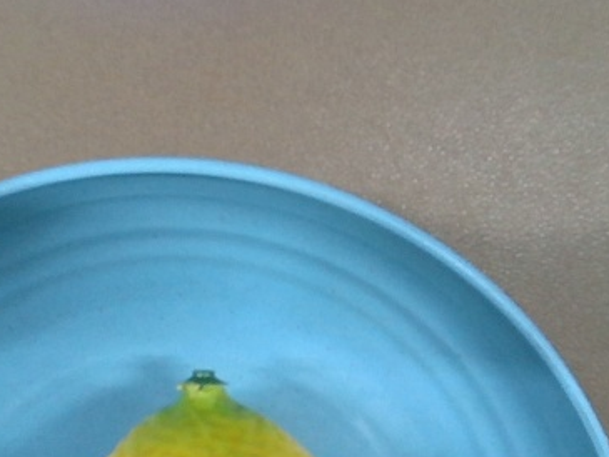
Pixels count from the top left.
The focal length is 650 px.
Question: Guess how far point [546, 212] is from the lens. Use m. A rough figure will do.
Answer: 0.15m

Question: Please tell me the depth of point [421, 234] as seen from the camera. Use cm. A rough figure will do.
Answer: 12cm

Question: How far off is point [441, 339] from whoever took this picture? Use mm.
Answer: 134mm

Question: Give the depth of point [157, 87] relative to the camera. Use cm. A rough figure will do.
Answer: 14cm

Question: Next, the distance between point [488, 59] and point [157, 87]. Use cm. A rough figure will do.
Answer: 7cm

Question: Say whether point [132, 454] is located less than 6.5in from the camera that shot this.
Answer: yes

